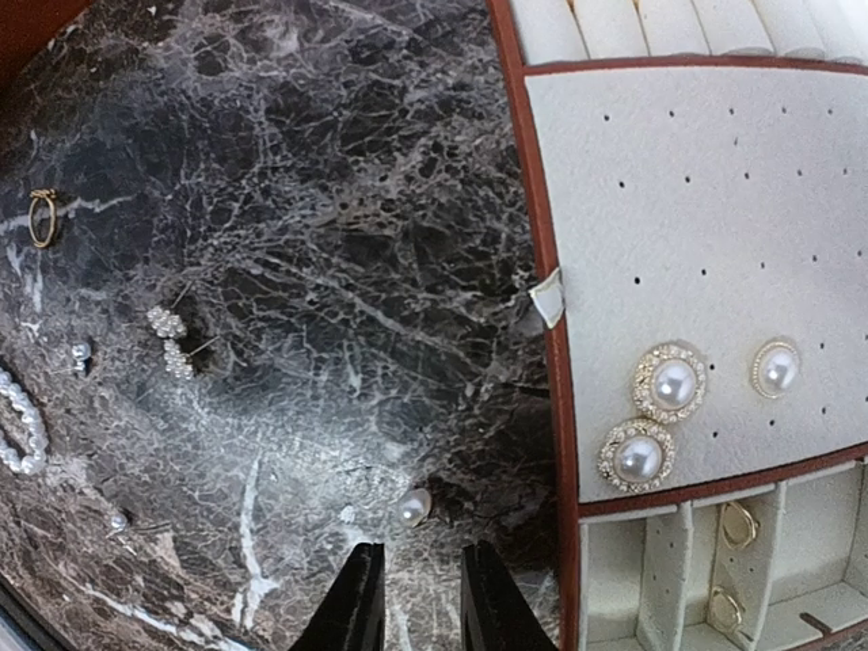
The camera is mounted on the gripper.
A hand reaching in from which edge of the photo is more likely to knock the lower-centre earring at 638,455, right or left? right
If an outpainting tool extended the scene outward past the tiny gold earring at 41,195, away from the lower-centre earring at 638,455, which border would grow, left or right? left
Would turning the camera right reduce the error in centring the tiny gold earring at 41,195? no
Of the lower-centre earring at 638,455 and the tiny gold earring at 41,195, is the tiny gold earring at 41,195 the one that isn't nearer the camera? yes
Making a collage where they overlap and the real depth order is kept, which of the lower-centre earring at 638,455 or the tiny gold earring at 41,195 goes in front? the lower-centre earring
